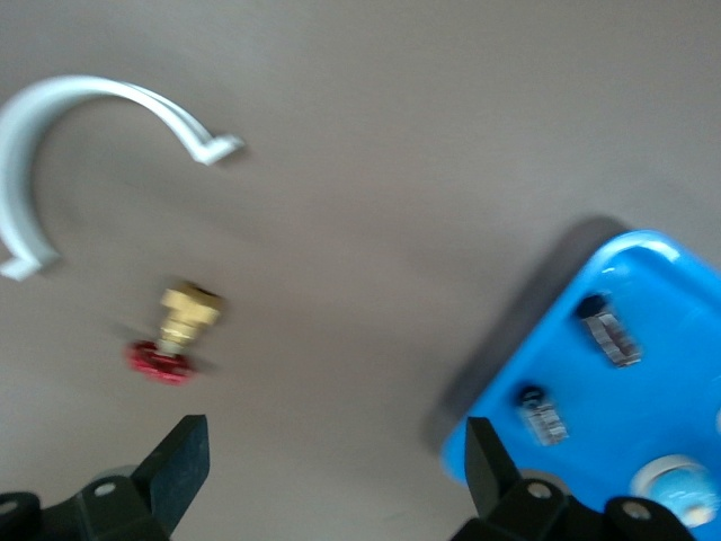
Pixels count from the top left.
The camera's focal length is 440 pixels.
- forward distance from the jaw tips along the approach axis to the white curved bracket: 14 centimeters
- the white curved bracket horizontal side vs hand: Left
